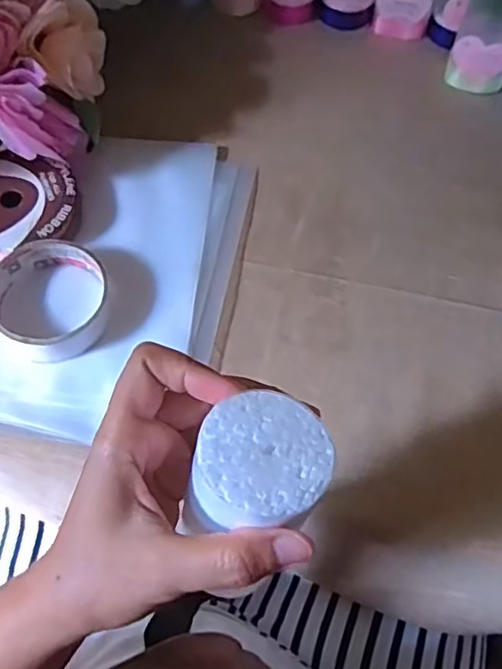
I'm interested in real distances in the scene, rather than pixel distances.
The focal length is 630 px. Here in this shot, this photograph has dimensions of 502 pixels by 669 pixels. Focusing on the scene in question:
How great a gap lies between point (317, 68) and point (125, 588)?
494 mm

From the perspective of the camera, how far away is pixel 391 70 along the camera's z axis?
0.578m

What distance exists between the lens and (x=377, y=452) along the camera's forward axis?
39.3cm

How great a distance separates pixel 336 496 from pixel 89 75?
1.116 ft

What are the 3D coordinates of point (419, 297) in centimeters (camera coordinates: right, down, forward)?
(12.0, -2.5, 45.9)

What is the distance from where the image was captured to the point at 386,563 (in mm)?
406

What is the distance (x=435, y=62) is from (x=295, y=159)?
0.577ft

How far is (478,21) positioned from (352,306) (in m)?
0.278

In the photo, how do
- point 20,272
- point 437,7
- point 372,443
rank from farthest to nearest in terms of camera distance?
point 437,7
point 20,272
point 372,443

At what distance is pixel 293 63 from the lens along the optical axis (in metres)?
0.577

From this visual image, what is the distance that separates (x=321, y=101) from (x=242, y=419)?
0.403 meters

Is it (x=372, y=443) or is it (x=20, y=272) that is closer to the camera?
(x=372, y=443)

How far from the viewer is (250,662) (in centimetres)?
39.0

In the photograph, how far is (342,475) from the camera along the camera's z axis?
0.385 metres

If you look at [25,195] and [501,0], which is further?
[501,0]

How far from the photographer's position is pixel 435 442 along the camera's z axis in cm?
40.0

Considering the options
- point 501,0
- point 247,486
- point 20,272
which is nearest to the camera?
point 247,486

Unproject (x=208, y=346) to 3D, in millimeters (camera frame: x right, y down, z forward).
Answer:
(-29, 9, 422)

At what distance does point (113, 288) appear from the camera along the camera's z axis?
43.5cm

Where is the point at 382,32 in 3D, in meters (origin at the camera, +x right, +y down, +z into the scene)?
(0.123, -0.285, 0.613)

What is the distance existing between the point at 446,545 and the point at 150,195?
32.2cm

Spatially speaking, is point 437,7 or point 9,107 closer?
point 9,107

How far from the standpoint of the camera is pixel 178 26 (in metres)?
0.581
